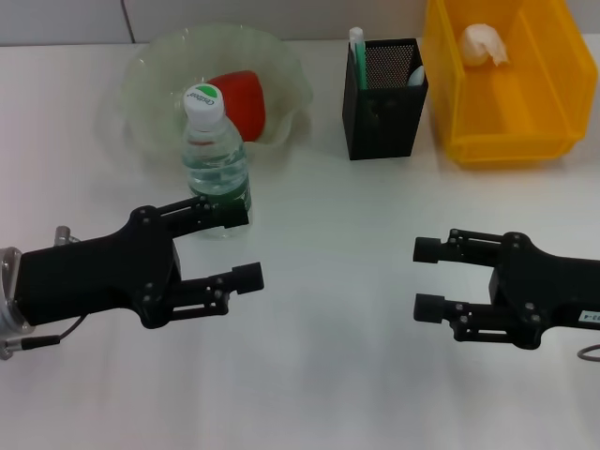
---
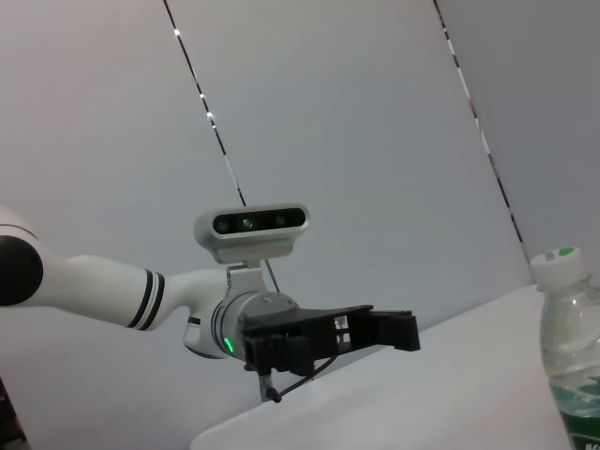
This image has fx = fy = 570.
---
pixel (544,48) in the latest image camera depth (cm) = 71.1
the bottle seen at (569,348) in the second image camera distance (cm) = 37.8
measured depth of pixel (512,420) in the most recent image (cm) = 54.2
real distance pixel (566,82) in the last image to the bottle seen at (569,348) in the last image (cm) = 43.2
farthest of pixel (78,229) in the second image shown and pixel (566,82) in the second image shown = pixel (78,229) in the second image shown
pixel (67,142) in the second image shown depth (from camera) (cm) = 80.5
